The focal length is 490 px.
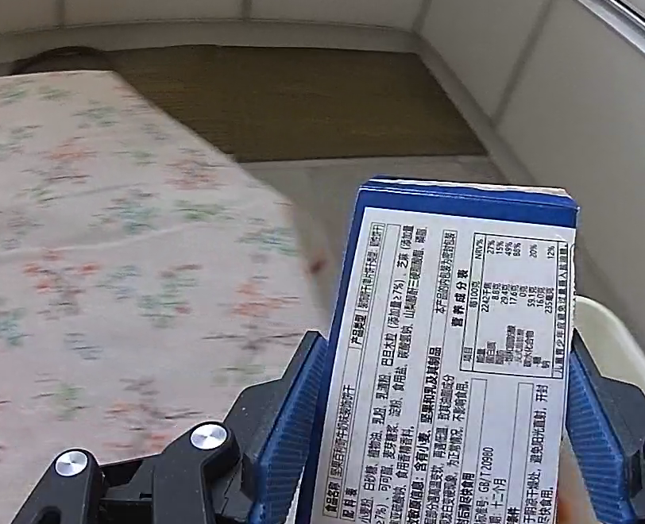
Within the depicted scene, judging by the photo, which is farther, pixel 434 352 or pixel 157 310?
pixel 157 310

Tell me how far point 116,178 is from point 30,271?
10.6 centimetres

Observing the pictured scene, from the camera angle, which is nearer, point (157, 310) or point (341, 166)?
point (157, 310)

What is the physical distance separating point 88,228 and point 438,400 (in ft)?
0.99

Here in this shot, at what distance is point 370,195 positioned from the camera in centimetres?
11.9

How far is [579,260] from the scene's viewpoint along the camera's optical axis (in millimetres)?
651

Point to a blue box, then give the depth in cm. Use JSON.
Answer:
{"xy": [444, 379], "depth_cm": 10.1}

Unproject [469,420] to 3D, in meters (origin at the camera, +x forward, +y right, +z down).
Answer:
(0.097, 0.029, 0.034)

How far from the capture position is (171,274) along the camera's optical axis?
315 millimetres

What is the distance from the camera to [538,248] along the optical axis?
0.10 m

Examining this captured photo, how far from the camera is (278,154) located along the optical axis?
80.8cm

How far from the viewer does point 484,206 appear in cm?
11.2

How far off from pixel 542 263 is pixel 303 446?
0.07m

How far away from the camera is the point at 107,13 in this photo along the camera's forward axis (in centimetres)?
83.9

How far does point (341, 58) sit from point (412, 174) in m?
0.39

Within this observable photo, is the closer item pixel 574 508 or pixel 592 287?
pixel 574 508

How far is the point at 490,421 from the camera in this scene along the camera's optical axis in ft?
0.31

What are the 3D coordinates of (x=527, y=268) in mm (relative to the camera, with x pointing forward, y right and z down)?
(104, 46, 2)
